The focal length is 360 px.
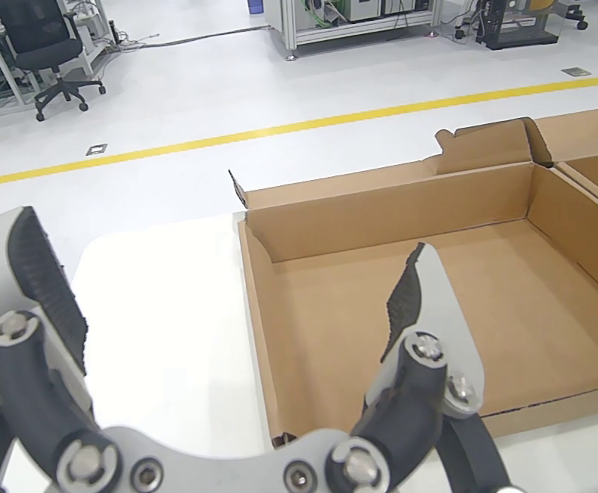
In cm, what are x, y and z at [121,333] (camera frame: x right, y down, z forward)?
(-18.4, 9.2, 35.6)

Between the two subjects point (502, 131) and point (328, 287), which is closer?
point (328, 287)

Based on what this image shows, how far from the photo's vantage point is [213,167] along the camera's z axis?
72.36 inches

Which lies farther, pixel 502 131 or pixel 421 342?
pixel 502 131

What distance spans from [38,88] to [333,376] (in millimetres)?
3678

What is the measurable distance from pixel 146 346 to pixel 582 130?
72.9 cm

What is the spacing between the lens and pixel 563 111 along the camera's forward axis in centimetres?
207.2

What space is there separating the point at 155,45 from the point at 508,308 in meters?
4.179

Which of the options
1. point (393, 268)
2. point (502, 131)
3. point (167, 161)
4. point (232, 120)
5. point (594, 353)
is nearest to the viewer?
point (594, 353)

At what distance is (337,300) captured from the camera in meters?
0.373

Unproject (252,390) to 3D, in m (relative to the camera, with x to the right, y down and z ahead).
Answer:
(-0.040, 0.126, 0.321)

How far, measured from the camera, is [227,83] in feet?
8.529

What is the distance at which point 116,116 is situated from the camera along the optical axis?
237.8cm

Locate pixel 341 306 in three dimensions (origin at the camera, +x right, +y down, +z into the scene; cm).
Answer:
(3.9, 5.7, 36.7)

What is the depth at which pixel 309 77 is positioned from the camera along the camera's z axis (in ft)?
8.415

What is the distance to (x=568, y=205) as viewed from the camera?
1.285 feet

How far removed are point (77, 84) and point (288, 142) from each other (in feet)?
6.666

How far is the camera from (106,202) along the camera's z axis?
1675 millimetres

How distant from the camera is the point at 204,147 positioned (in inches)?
77.49

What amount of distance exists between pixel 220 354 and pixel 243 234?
11.7 centimetres

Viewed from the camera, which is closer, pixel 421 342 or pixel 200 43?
pixel 421 342

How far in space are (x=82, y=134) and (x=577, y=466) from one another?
2.740 metres

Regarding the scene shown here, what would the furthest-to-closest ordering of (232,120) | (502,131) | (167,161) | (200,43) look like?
(200,43) > (232,120) > (167,161) > (502,131)
